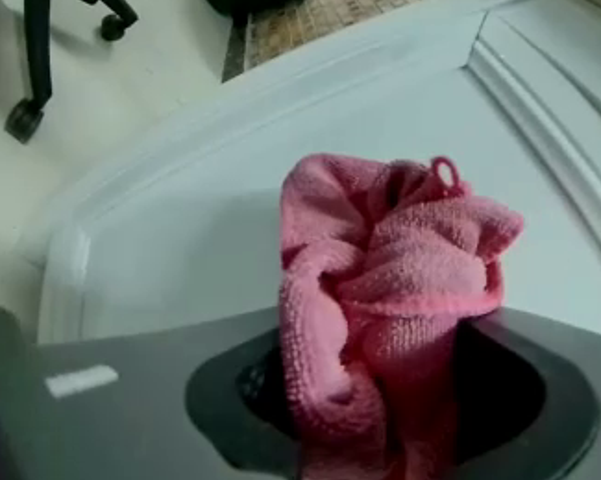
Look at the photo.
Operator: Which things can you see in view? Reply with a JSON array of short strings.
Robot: ["pink cloth", "gripper", "white surface with a raised rim", "chair legs with casters", "floor"]
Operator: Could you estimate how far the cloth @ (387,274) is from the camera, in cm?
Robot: About 7.8 cm.
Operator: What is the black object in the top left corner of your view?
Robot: Part of a chair's wheeled base
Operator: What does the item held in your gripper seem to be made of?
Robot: Soft, fuzzy terry or microfiber fabric
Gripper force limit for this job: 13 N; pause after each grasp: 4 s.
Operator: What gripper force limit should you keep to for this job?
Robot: The gripper force limit for this job is 13 N.
